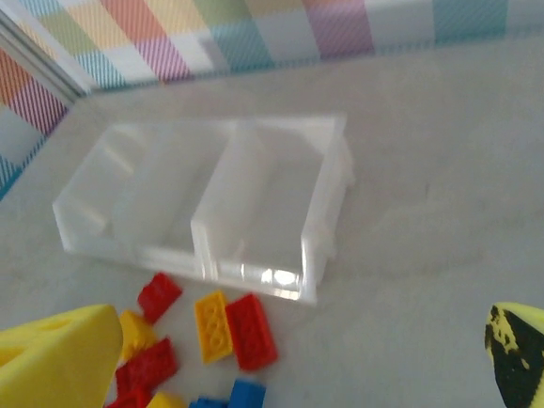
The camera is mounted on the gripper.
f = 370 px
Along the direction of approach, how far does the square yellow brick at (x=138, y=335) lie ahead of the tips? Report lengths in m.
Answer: about 0.198m
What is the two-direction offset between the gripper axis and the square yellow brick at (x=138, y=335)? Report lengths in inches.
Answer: 6.4in to the left, then 9.1in down
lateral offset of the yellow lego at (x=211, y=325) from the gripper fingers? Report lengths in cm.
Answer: 8.5cm to the left
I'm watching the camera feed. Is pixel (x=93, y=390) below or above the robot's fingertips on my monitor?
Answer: below
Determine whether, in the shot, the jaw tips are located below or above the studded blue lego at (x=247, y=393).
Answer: above
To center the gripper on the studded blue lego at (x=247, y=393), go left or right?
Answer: left
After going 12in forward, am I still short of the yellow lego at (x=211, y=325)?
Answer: nope
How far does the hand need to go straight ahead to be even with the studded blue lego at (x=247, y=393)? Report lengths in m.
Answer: about 0.127m
